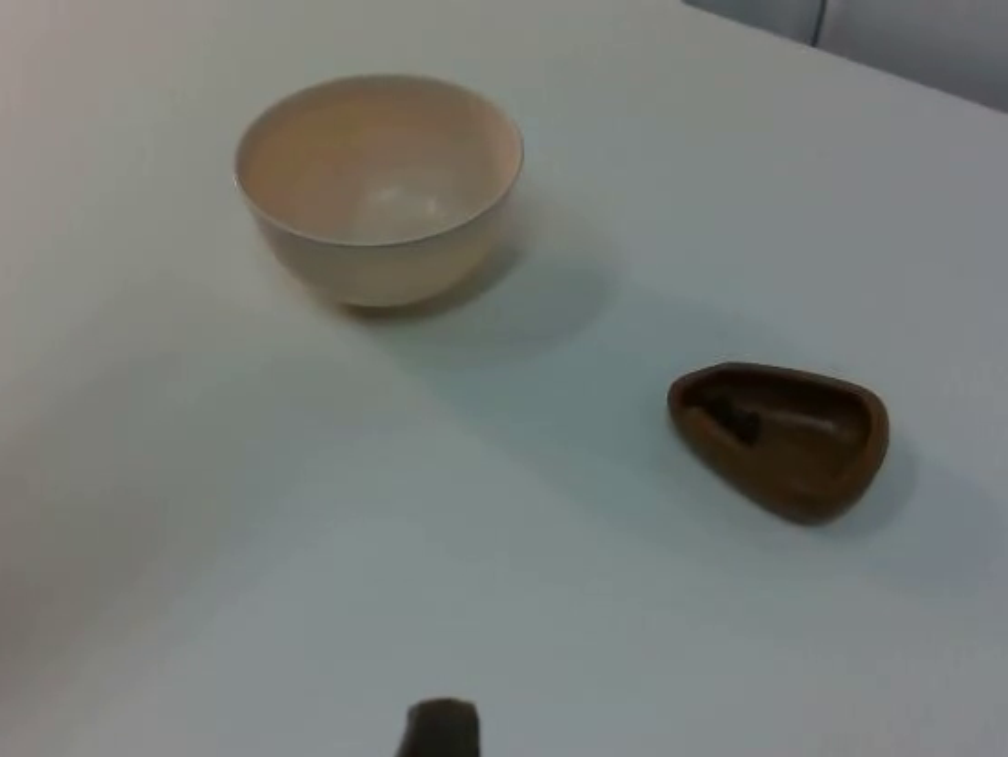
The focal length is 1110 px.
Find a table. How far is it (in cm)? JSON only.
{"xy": [55, 697], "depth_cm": 43.9}
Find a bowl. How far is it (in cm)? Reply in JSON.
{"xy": [380, 184], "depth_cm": 63.0}
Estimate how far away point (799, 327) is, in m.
0.57
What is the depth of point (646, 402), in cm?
53.8
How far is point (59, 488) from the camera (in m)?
0.51
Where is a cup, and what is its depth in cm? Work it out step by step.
Position in the image: (779, 438)
Edge pixels: (667, 400), (879, 471)
Apparent size = √((879 − 667)² + (471 − 400)²) = 224 px
Real size ≈ 9.5 cm
Distance from the camera = focal length × real size / apparent size = 1110 × 9.5 / 224 = 47.1 cm
